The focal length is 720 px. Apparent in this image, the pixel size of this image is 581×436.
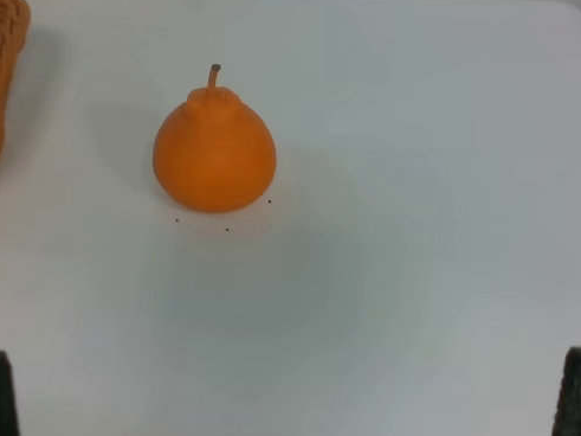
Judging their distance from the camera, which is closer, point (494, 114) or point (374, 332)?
point (374, 332)

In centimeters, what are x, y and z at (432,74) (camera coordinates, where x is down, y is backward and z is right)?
(-12.3, -62.3, 12.1)

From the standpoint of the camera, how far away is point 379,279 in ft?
1.56

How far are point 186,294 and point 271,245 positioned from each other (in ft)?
0.22

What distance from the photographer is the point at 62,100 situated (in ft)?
1.90

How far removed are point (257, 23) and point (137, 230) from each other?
0.27 meters

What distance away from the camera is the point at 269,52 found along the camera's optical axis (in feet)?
2.08

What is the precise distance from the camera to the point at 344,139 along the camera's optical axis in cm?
56.2

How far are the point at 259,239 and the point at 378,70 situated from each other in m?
0.22

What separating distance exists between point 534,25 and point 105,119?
400mm

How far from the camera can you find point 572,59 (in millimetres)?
646

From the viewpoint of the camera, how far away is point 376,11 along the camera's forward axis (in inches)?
27.01

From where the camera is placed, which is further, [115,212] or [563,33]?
[563,33]

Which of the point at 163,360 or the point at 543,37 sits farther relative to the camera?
the point at 543,37

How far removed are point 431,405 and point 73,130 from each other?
0.33 meters

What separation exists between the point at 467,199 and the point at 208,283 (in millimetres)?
198

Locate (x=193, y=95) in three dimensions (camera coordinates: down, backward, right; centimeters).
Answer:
(-8.1, -47.1, -6.4)

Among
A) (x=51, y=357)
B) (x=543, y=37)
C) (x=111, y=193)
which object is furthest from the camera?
(x=543, y=37)

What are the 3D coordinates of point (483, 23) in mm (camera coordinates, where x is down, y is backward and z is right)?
(-180, -679, 178)

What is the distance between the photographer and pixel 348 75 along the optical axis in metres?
0.62

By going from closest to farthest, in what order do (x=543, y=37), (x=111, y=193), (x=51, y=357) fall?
(x=51, y=357) → (x=111, y=193) → (x=543, y=37)

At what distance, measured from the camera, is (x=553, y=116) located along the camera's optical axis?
59.1 centimetres

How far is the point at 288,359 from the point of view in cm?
43.2
